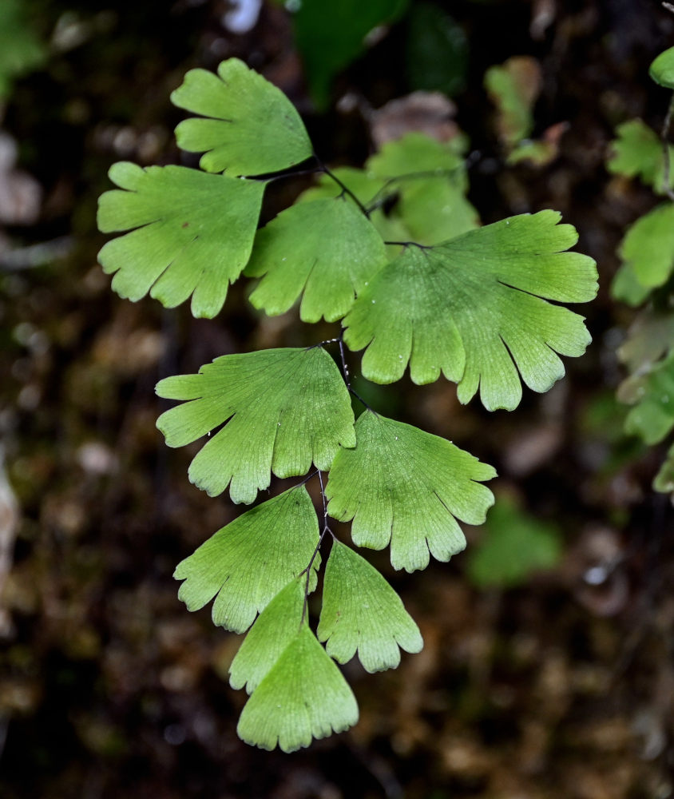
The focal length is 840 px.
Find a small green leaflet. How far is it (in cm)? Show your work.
Pixel: (477, 311)
Edge pixels: (348, 344), (595, 280)
Size in pixels = √((595 − 348)² + (344 − 280)²) = 255 px
Physical size ≈ 2.4 cm
Distance = focal length × physical size ÷ size in pixels = 840 × 2.4 ÷ 255 = 7.9 cm
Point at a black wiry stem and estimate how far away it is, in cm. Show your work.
Pixel: (317, 549)
Edge pixels: (301, 626), (322, 474)
Size in pixels = √((322 − 301)² + (626 − 474)²) = 153 px
Physical size ≈ 1.5 cm
Distance = focal length × physical size ÷ size in pixels = 840 × 1.5 ÷ 153 = 8.2 cm
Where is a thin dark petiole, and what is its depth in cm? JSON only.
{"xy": [347, 375], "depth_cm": 8.6}
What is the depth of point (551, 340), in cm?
7.9
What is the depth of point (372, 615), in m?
0.082
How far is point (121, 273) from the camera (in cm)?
8.5
